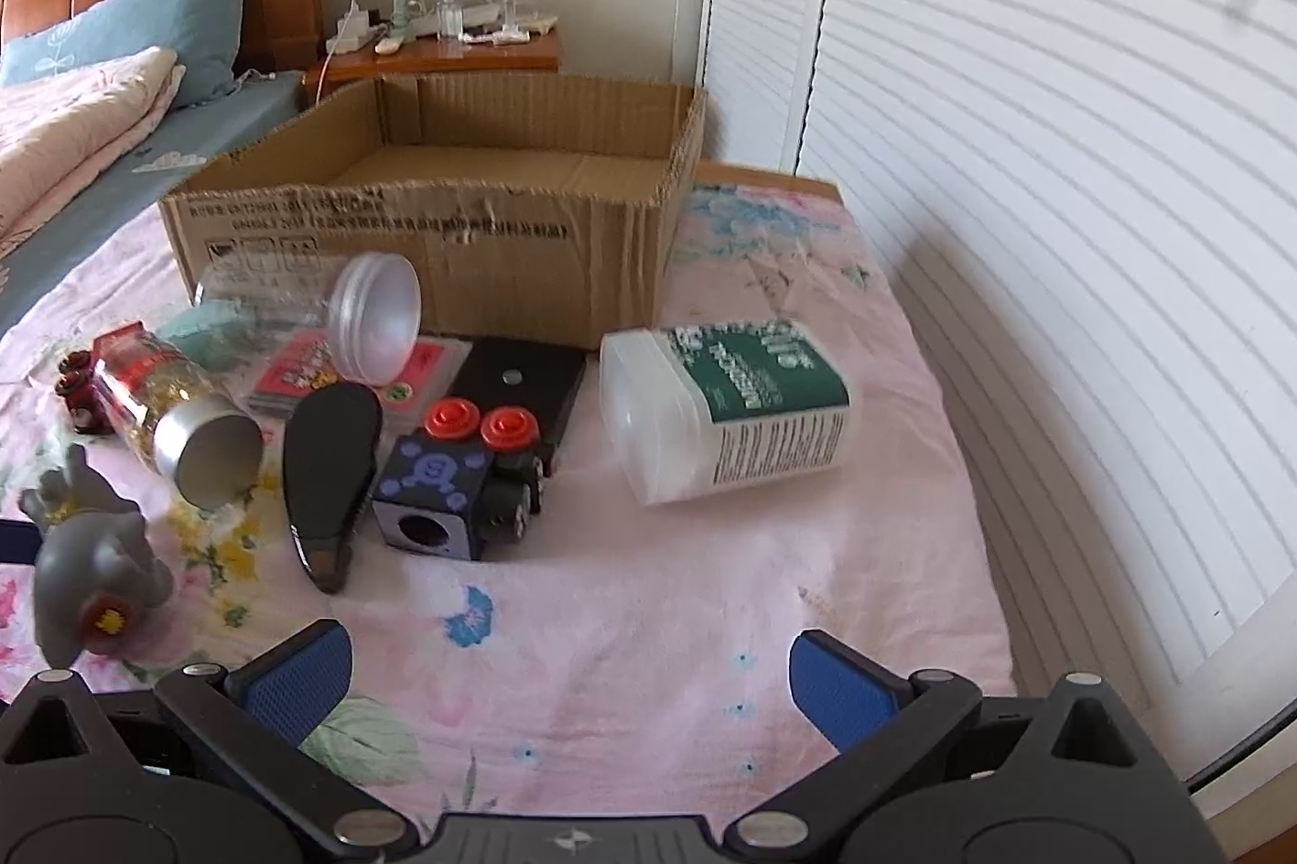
Operator: If image x increased to the left instead, would the x of the grey toy animal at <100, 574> minus the x of the white bottle at <705, 409> be positive or negative?
Robot: positive
Operator: If a visual-servo error is the white bottle at <705, 409>'s pixel position minus the grey toy animal's, does the x part of that error point left or right?
Robot: right
Operator: If the photo were flipped upside down, which of the grey toy animal or the white bottle at <705, 409> would end up nearer the bottom edge?
Robot: the white bottle
